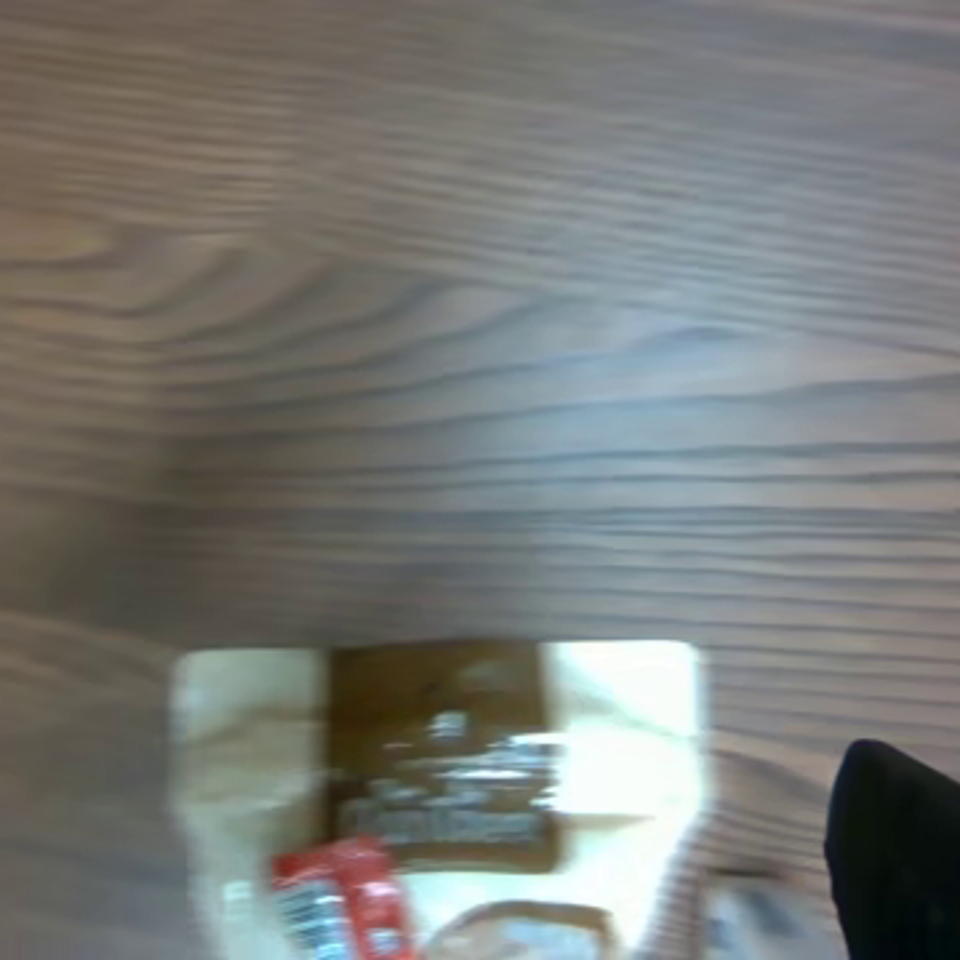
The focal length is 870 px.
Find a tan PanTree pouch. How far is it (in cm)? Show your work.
Pixel: (497, 756)
Edges: (174, 800), (702, 800)
Apparent size = 702 − 174 = 528 px
Physical size ≈ 15.7 cm
Distance = focal length × physical size / apparent size = 870 × 15.7 / 528 = 25.9 cm
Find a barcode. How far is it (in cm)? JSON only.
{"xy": [313, 905], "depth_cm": 23.7}
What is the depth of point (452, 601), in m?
0.262
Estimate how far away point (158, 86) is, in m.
0.261
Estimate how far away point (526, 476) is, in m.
0.259
